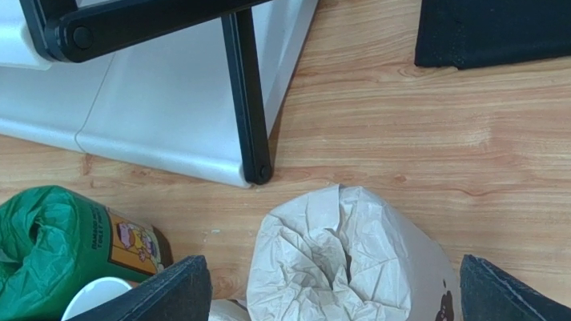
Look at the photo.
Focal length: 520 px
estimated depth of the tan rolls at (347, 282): 0.271 metres
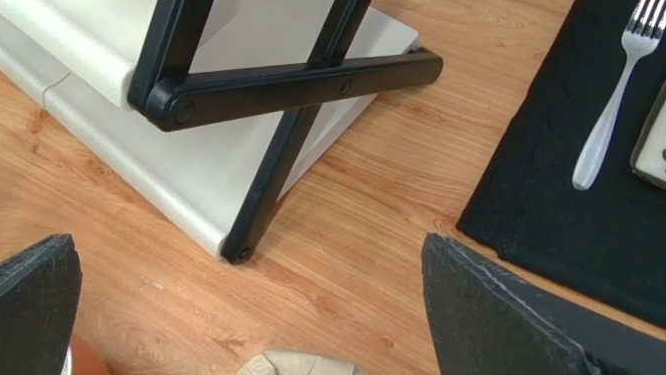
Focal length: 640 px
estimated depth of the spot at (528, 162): 0.500 metres
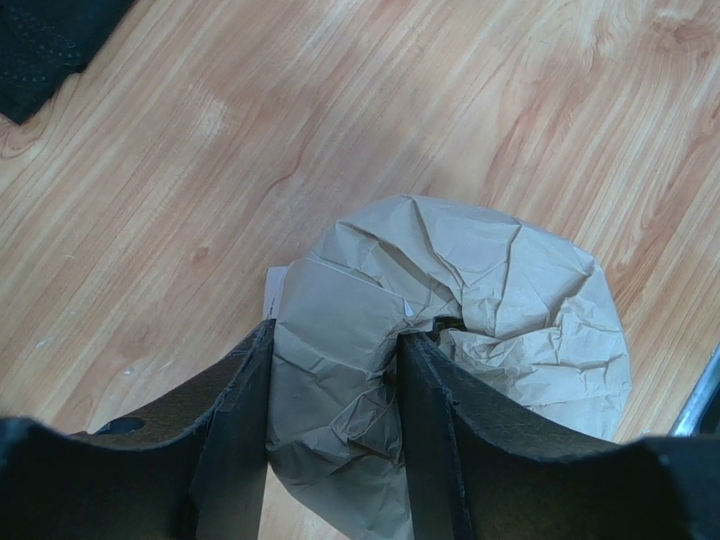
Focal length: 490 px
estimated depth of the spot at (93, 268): 0.219 metres
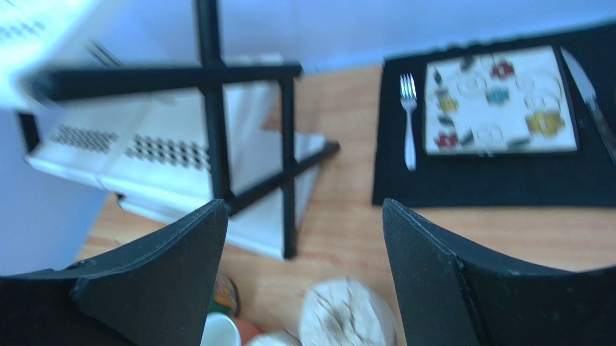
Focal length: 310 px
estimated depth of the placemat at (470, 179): 0.481 metres
